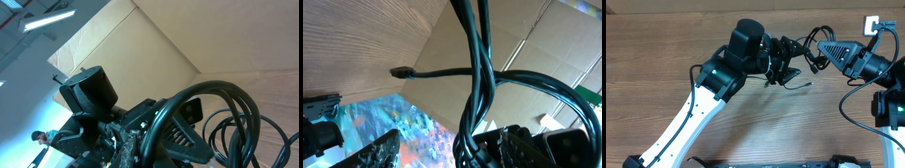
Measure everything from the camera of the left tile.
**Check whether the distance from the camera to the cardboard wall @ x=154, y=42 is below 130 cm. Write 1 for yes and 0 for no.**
1

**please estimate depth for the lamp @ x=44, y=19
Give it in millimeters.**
2788 mm

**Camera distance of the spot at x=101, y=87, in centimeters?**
21.1 cm

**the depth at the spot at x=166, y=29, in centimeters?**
95.2 cm

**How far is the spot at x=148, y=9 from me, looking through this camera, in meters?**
0.919 m

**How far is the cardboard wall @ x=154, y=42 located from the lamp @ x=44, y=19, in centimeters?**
275.8 cm

